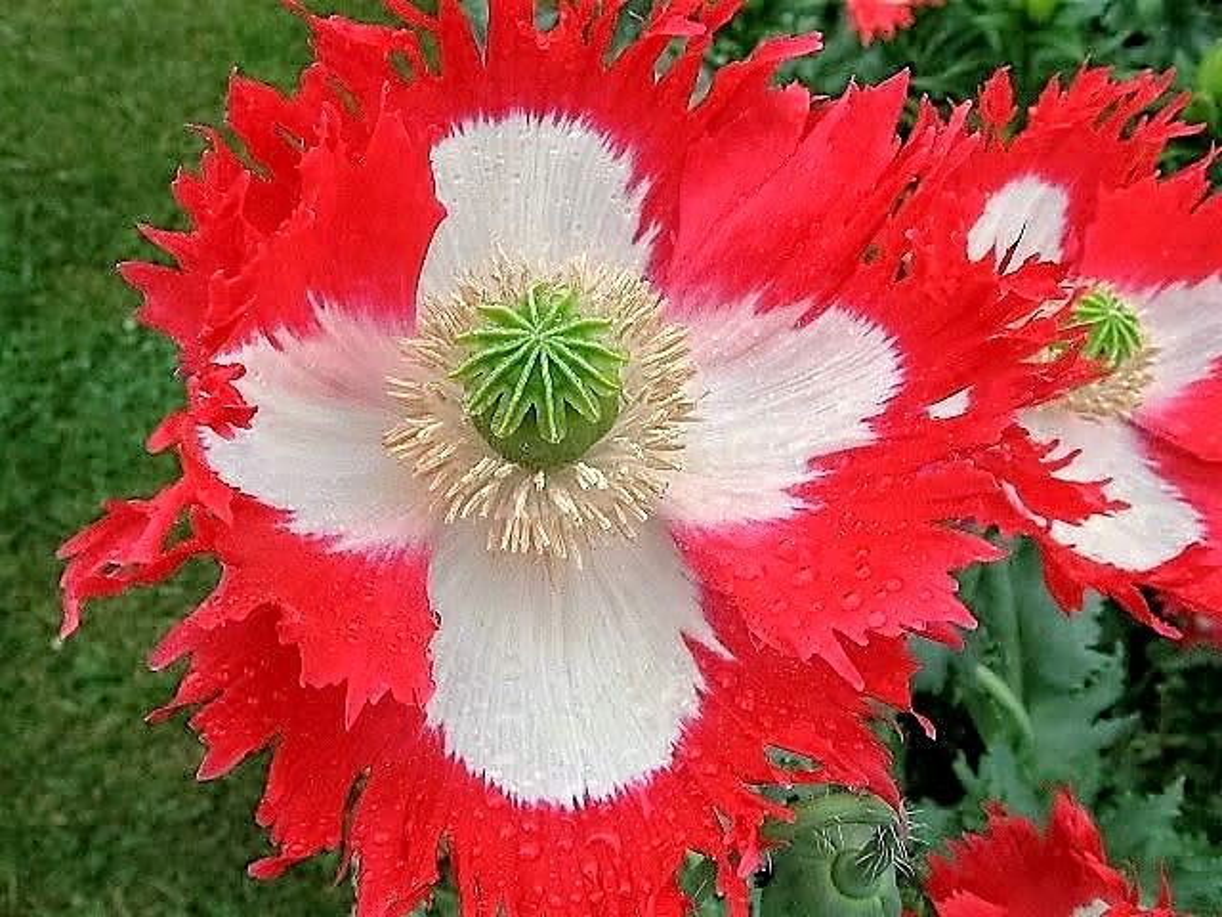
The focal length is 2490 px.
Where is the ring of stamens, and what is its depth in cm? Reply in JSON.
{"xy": [568, 486], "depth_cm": 28.2}
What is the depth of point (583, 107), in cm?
29.1
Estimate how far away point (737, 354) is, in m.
0.293
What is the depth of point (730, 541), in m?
0.277
